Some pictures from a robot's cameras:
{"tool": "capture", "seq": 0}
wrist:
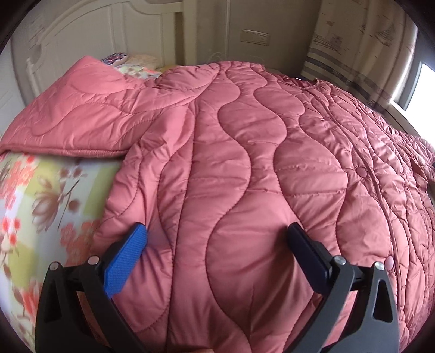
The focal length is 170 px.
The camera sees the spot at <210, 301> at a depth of 7.5 centimeters.
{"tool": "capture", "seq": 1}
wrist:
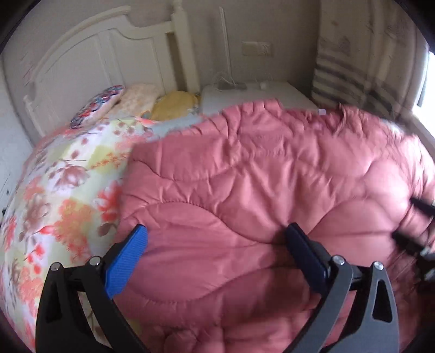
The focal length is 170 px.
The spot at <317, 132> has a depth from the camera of 19.8 centimeters.
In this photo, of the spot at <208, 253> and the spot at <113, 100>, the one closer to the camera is the spot at <208, 253>.
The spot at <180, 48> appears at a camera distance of 62.9 centimeters.
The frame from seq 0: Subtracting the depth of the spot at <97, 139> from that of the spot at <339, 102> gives 11.1 centimeters.
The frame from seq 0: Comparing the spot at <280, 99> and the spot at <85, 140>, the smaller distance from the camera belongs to the spot at <85, 140>.
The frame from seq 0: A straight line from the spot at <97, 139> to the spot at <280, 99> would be 21.9 centimeters long.
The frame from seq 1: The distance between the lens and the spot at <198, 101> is 72.4 centimeters.
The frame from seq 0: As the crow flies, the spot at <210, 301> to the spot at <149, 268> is 4.0 centimeters.
